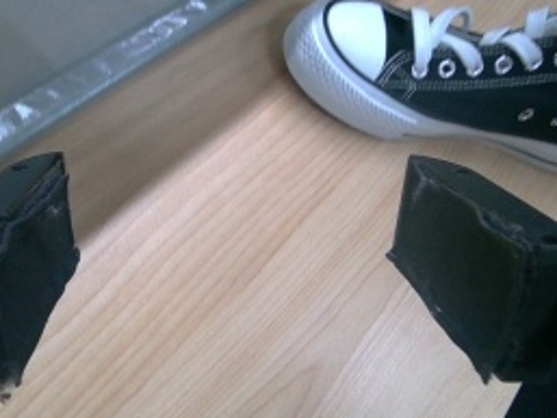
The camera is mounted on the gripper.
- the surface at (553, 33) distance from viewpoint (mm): 287
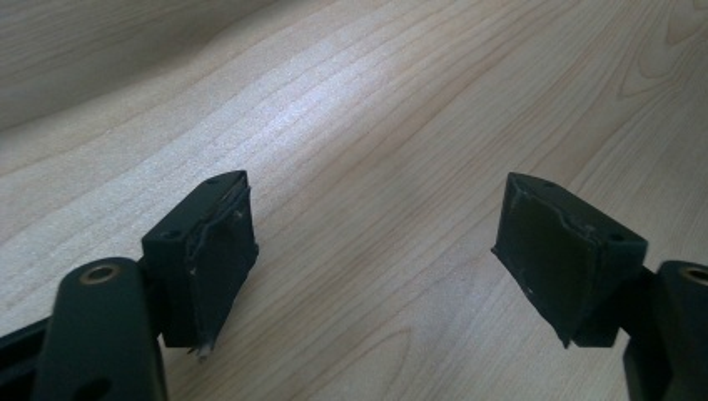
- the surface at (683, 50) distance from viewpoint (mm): 233
